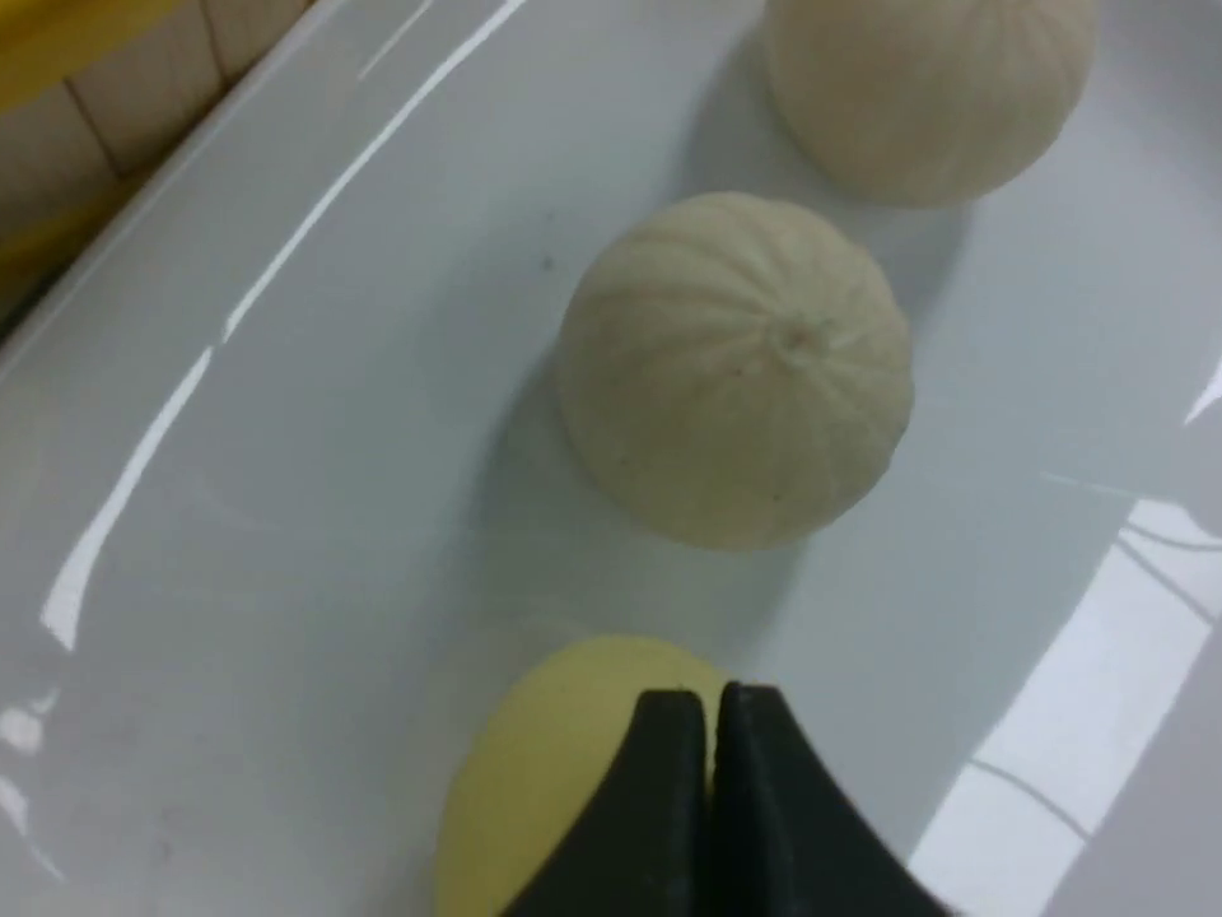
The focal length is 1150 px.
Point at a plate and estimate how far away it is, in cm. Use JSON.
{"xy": [239, 536], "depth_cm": 16.2}
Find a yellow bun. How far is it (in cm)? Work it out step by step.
Location: (533, 768)
Edge pixels: (435, 862), (680, 648)
Size in the image = sqrt((680 - 435)**2 + (862 - 648)**2) = 325 px
Actual size ~ 4.3 cm
Depth = focal length * actual size / size in the image = 1150 * 4.3 / 325 = 15.2 cm
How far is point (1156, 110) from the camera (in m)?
0.213
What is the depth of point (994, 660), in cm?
19.7
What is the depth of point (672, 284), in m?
0.153
